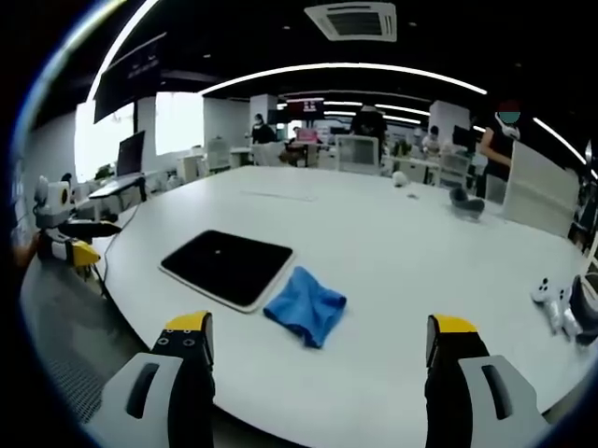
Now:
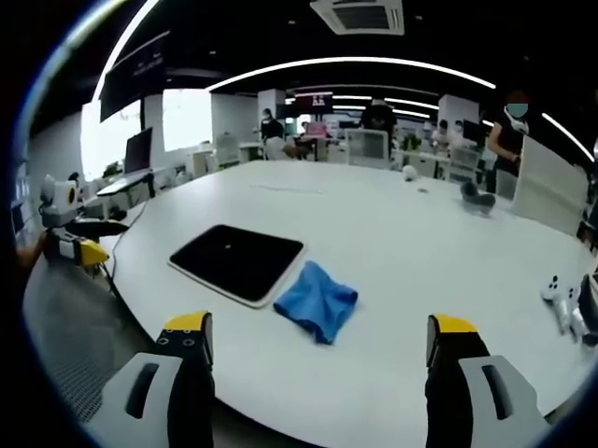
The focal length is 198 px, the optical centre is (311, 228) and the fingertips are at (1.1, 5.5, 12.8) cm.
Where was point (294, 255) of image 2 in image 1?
[284, 261]
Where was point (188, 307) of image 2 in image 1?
[179, 311]
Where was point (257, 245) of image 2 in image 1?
[247, 250]
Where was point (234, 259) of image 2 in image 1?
[224, 264]
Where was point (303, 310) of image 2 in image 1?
[292, 315]
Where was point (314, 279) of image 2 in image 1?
[302, 285]
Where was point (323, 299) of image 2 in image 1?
[312, 304]
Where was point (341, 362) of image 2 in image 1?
[331, 367]
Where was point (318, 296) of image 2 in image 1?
[306, 301]
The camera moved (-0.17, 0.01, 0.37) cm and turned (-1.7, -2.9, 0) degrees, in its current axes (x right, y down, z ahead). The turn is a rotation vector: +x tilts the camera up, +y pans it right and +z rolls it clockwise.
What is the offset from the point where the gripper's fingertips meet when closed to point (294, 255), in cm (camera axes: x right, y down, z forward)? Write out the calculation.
Same point in image 1: (284, 261)
Lens distortion: small
Without the rotation = (284, 261) rotated by (1.7, 2.9, 0) degrees = (294, 255)
Parallax in x = 294 - 294 = 0 px, too small to triangulate
Estimated depth: about 32.7 cm
Right of the camera = (x - centre x) * depth / focal length = (294 - 311) * 32.7 / 198 = -2.8 cm
Down from the camera = (y - centre y) * depth / focal length = (255 - 228) * 32.7 / 198 = 4.5 cm
Offset = (right, down, depth) - fingertips = (-2.8, 4.5, 32.7) - (1.1, 5.5, 12.8) = (-3.9, -1.0, 19.9) cm
If I closed now, would that point be between the fingertips? no
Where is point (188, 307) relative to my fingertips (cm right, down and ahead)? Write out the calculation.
Same point in image 1: (179, 311)
Lens distortion: too large to triangulate
Estimated depth: about 22.1 cm
Right of the camera: about -17.2 cm
Down from the camera: about 11.0 cm
Offset = (right, down, depth) - fingertips = (-17.2, 11.0, 22.1) - (1.1, 5.5, 12.8) = (-18.3, 5.5, 9.3) cm
If I closed now, would that point be between the fingertips? no
